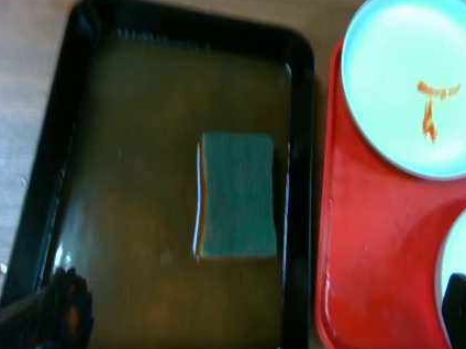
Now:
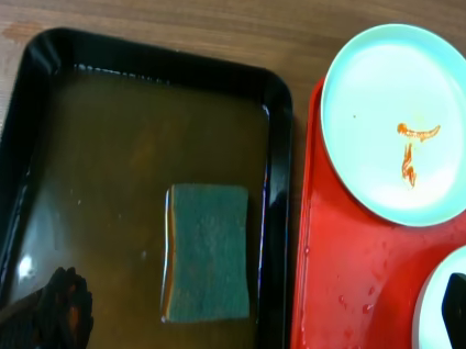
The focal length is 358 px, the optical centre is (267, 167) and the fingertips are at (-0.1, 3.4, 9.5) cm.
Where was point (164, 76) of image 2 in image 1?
[193, 39]
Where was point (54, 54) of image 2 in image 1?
[96, 17]
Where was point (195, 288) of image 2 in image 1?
[226, 226]
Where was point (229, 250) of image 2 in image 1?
[257, 193]
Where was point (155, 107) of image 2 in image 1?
[186, 67]
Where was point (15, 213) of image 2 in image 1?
[64, 161]
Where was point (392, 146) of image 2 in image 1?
[413, 104]
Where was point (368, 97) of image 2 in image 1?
[388, 56]
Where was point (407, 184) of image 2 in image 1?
[428, 140]
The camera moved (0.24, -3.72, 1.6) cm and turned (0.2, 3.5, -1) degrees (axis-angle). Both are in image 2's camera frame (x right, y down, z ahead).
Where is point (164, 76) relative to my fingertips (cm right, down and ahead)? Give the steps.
Same point in image 1: (193, 39)
Lens distortion: small
Corrected for the turn = (193, 39) rotated by (-0.2, -3.5, 1) degrees = (172, 37)
Parallax in y = 37 - 76 = -39 px
Pixels from centre = 37 - 167 = -130 px
Depth = (focal length * move down - pixels from centre * move ahead) / parallax = (358 * (-3.72) - (-130) * 1.6) / (-39) = (-1331.76 - (-208)) / (-39) = -1123.76 / (-39) = 28.8 cm
Right of the camera = (x - centre x) * depth / focal length = (164 - 267) * 28.8 / 358 = -8.3 cm
Down from the camera = (y - centre y) * depth / focal length = (76 - 167) * 28.8 / 358 = -7.3 cm
Offset = (right, down, depth) - fingertips = (-8.3, -7.3, 28.8) - (-0.1, 3.4, 9.5) = (-8.2, -10.7, 19.3) cm
Would the fingertips close on that exact spot? no
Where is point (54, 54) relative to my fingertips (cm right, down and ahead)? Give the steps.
Same point in image 1: (96, 17)
Lens distortion: small
Corrected for the turn = (96, 17) rotated by (-0.2, -3.5, 1) degrees = (71, 10)
Parallax in y = 10 - 54 = -44 px
Pixels from centre = 10 - 167 = -157 px
Depth = (focal length * move down - pixels from centre * move ahead) / parallax = (358 * (-3.72) - (-157) * 1.6) / (-44) = (-1331.76 - (-251.2)) / (-44) = -1080.56 / (-44) = 24.6 cm
Right of the camera: about -14.9 cm
Down from the camera: about -7.9 cm
Offset = (right, down, depth) - fingertips = (-14.9, -7.9, 24.6) - (-0.1, 3.4, 9.5) = (-14.8, -11.3, 15.1) cm
Would the fingertips close on that exact spot? no
